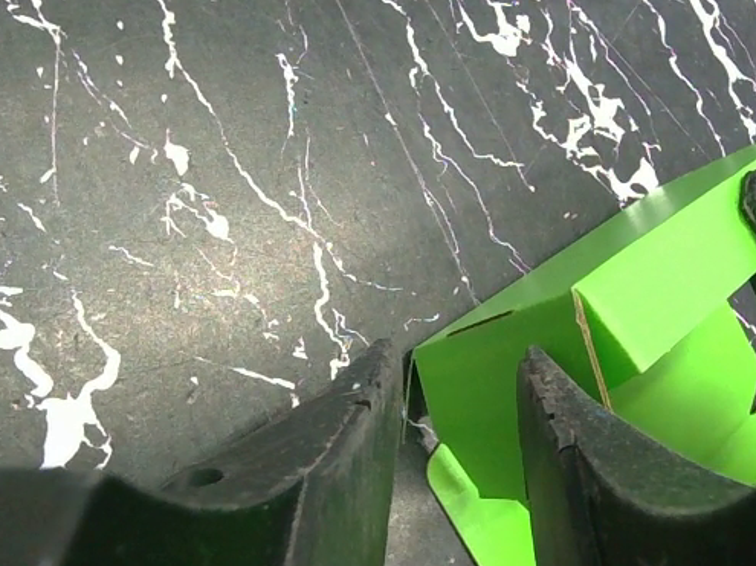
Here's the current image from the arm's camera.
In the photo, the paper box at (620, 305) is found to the right of the gripper.
